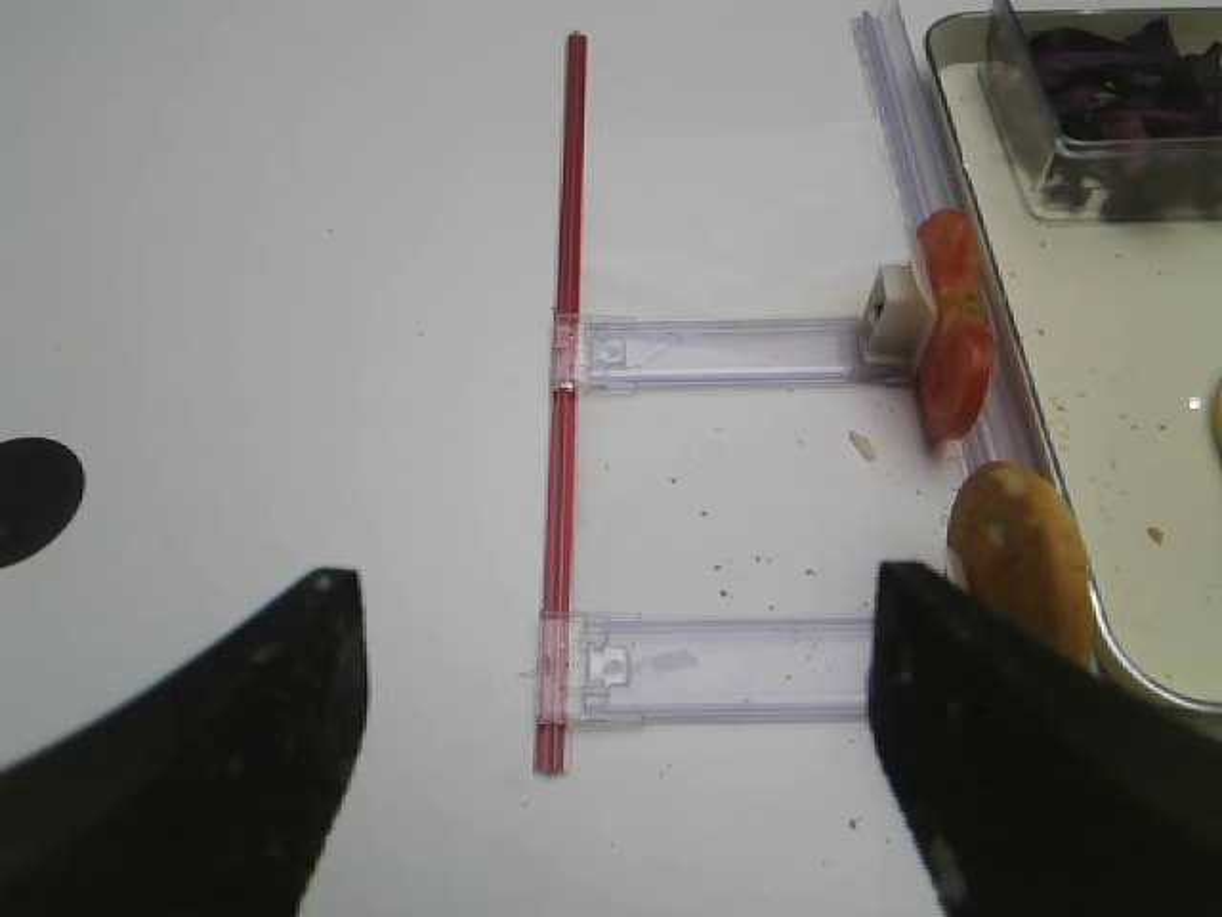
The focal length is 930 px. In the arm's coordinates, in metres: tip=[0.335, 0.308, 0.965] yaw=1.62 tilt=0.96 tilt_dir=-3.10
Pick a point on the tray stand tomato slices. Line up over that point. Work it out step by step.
Tray stand tomato slices: at (953, 344)
Going straight down, the gripper lands at: (608, 870)
Offset right in the picture: about 0.128 m
Offset up in the picture: about 0.169 m
Picture right, in the arm's axes = (cos(yaw), sin(yaw)) = (cos(1.62), sin(1.62)) = (-0.049, 0.999)
Picture up, in the arm's axes = (-sin(yaw), cos(yaw)) = (-0.999, -0.049)
Move = offset right * picture right + offset up * picture up = 0.128 * (-0.049, 0.999) + 0.169 * (-0.999, -0.049) = (-0.175, 0.120) m
Goal = tip + move = (0.335, 0.308) + (-0.175, 0.120) = (0.160, 0.428) m
Distance to move = sqrt((-0.175)^2 + 0.120^2) = 0.212 m
Lined up before moving (within 0.02 m)? 0.212 >= 0.02, so no
